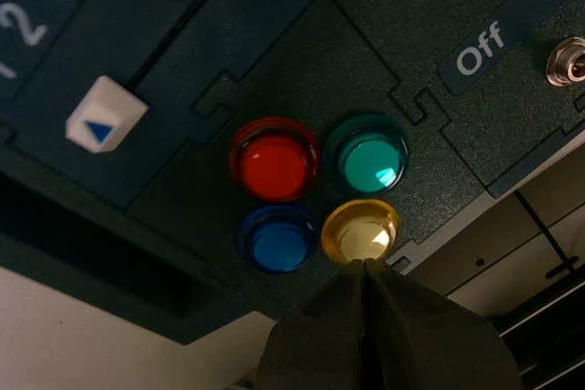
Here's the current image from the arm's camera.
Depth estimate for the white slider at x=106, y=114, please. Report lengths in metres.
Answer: approx. 0.10 metres
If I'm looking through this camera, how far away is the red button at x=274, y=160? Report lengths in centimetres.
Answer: approx. 12 centimetres
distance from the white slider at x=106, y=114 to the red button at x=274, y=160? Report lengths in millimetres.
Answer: approx. 48 millimetres
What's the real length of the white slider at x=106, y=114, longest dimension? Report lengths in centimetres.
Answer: approx. 2 centimetres
